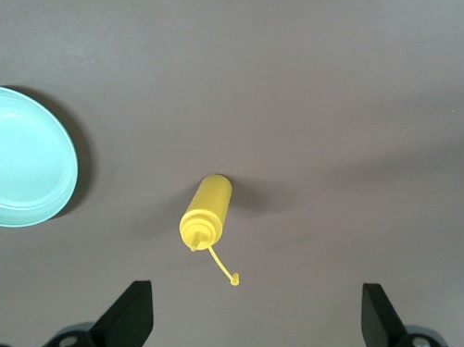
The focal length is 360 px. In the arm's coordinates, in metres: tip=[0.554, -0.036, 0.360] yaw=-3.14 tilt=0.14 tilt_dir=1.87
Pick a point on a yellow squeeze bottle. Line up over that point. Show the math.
Yellow squeeze bottle: at (202, 221)
Spot straight below the gripper: (263, 140)
Gap right in the picture ~ -0.068 m
Gap up in the picture ~ -0.062 m
Picture right, in the arm's axes = (cos(yaw), sin(yaw)) = (cos(-3.14), sin(-3.14)) = (-1.000, -0.002)
Picture up, in the arm's axes = (-sin(yaw), cos(yaw)) = (0.002, -1.000)
Move = gap right * picture right + gap up * picture up = -0.068 * (-1.000, -0.002) + (-0.062) * (0.002, -1.000) = (0.068, 0.062) m
New position = tip + move = (0.554, -0.036) + (0.068, 0.062) = (0.622, 0.026) m
Length of the move = sqrt(0.068**2 + 0.062**2) = 0.092 m
Lined up before moving (within 0.02 m)? 0.092 >= 0.02, so no
